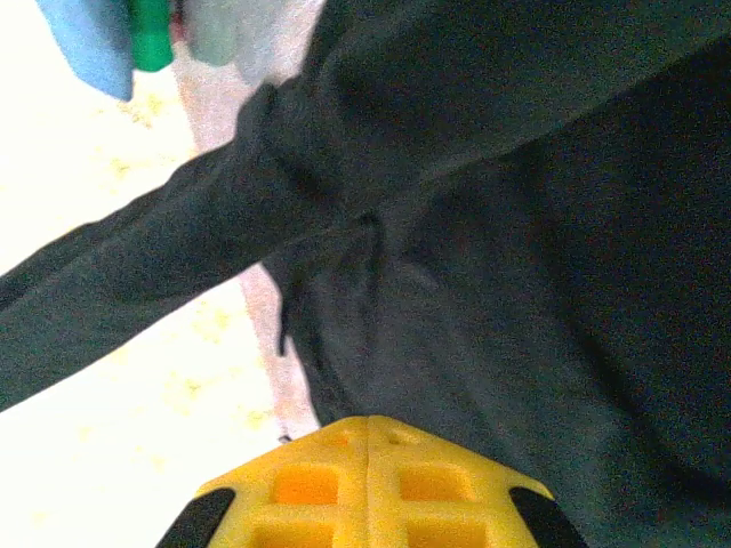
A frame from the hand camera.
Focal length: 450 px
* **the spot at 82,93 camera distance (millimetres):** 521
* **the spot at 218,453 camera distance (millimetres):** 568
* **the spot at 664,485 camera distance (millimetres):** 107
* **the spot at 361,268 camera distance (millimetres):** 213
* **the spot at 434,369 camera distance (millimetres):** 187
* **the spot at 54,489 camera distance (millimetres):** 486
